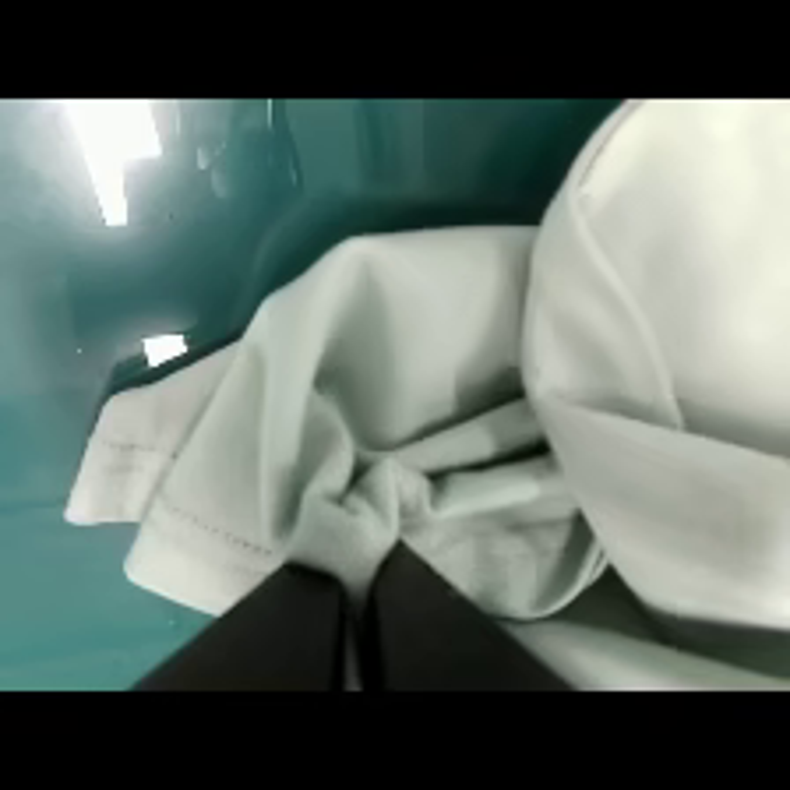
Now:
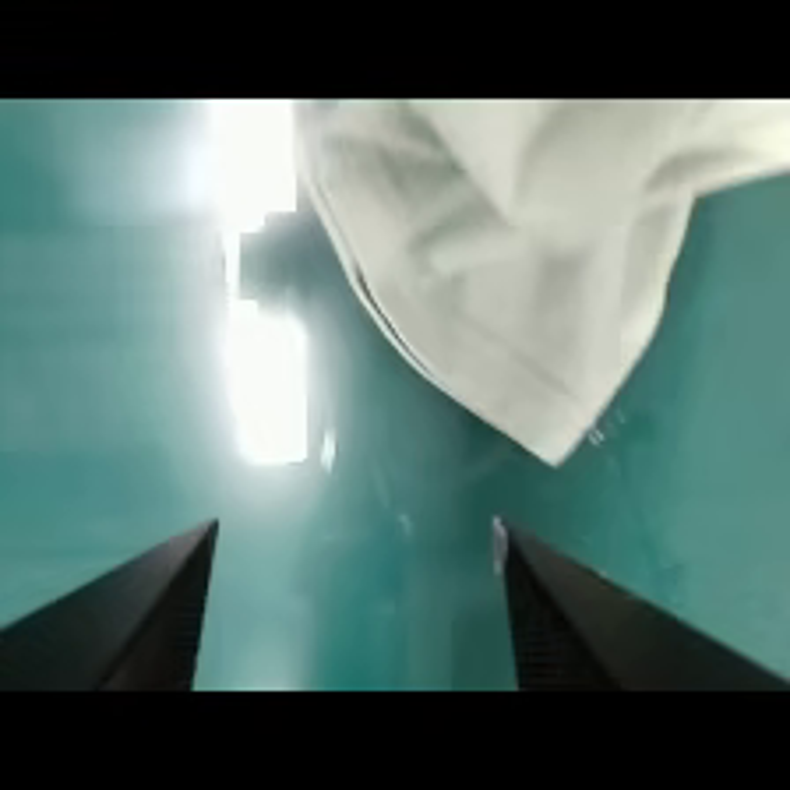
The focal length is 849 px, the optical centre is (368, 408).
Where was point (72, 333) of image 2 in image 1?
out of view
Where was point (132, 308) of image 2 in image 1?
out of view
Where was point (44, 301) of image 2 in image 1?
out of view
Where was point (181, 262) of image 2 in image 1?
out of view
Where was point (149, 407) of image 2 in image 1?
out of view
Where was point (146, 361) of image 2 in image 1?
out of view
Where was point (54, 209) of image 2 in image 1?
out of view
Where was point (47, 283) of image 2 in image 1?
out of view
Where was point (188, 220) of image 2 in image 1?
out of view
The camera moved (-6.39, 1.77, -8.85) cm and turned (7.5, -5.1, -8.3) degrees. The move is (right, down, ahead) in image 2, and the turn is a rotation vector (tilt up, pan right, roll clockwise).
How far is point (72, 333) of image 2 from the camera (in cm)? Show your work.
In image 1: out of view, so can't triangulate
Depth by eye: about 26.2 cm
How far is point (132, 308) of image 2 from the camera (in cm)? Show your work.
In image 1: out of view, so can't triangulate
Depth by eye: about 26.2 cm
